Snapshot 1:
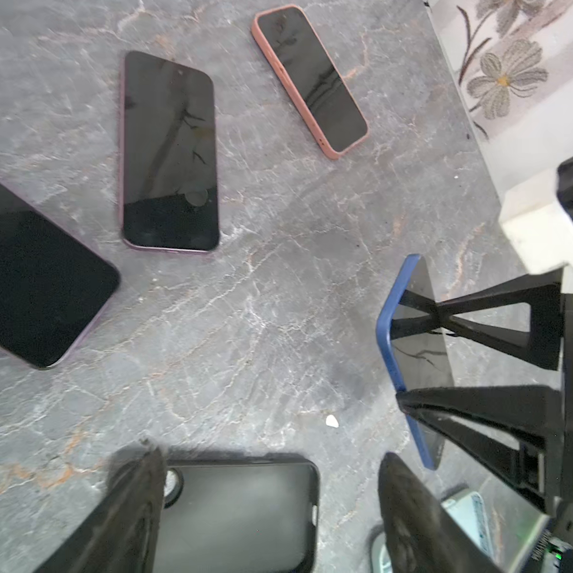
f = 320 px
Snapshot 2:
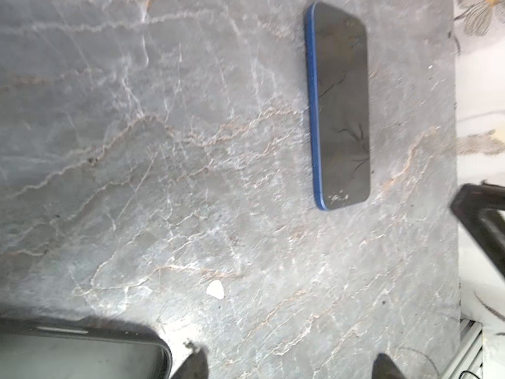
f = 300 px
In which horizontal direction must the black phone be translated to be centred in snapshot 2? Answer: left
